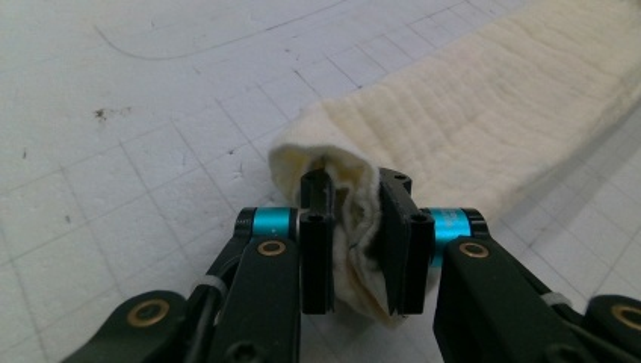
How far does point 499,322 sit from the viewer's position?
0.168 ft

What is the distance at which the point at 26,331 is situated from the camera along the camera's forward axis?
8.7cm

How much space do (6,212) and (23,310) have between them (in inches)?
1.32

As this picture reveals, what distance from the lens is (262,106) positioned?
5.52 inches

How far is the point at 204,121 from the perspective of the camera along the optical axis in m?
0.132

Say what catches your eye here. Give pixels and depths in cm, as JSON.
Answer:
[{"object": "cloth", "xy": [484, 114], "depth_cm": 15.2}]

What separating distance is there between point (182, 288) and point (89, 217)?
39 millimetres

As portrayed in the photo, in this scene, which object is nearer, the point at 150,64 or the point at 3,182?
the point at 3,182

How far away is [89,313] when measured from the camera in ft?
0.299

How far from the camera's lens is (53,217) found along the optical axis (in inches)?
4.08

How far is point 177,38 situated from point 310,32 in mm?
66

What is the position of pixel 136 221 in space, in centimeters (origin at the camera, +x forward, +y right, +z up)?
(10.7, -6.0, -1.3)

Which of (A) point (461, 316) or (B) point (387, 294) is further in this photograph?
(B) point (387, 294)

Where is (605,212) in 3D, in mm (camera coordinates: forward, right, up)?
(136, 119, -13)

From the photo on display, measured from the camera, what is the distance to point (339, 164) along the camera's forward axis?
9.5 cm

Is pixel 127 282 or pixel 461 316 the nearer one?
pixel 461 316

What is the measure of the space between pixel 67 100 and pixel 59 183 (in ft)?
0.128

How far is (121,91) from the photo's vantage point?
0.134 metres
